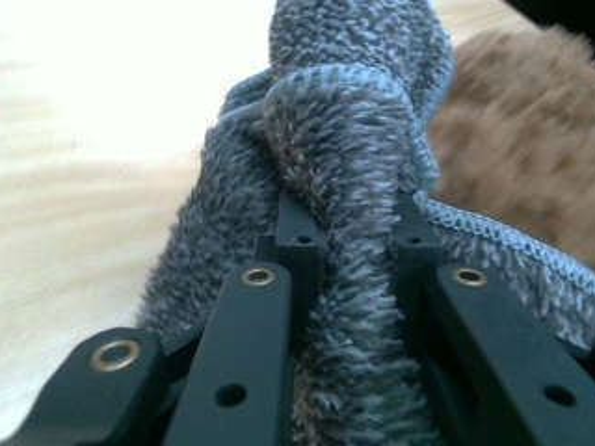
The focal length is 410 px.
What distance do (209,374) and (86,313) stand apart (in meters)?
0.135

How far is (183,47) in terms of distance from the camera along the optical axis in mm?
291

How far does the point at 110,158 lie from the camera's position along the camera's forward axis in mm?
216

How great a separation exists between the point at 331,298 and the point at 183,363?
3.2 centimetres

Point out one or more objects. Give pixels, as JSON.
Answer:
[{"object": "brown fur", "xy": [592, 168]}]

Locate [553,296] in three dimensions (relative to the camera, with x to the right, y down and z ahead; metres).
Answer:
(0.062, 0.018, 0.094)

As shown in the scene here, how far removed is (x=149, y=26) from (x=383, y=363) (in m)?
0.303

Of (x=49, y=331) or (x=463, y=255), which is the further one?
(x=49, y=331)

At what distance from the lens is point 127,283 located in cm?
17.8

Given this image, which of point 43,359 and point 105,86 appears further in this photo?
point 105,86

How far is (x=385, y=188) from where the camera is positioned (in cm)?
9.3

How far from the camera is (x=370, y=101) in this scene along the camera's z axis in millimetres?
96

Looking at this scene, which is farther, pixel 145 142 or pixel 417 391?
pixel 145 142

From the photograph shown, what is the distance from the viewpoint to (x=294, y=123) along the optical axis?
0.329ft

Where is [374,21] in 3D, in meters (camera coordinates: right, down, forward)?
(0.021, -0.055, 0.109)

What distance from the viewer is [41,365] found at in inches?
6.01

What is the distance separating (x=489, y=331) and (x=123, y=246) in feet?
0.552

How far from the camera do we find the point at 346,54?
10.5 cm
